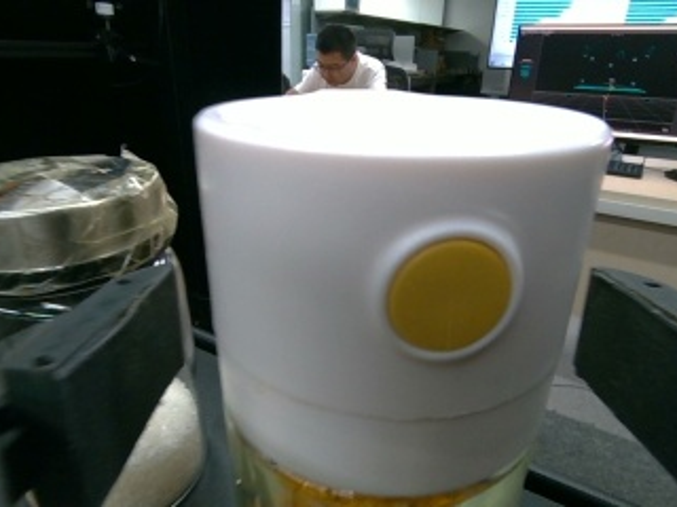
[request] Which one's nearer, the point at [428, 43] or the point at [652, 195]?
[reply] point at [652, 195]
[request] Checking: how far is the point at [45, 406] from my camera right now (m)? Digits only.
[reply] 0.06
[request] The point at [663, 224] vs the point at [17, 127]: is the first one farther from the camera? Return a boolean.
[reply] true
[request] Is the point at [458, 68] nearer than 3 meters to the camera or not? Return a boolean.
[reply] false
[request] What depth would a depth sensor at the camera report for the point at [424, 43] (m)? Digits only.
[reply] 4.98
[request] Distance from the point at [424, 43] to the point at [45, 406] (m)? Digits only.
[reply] 5.52
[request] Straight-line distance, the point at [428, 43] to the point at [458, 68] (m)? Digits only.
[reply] 0.43
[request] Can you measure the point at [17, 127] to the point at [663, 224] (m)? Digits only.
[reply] 1.63
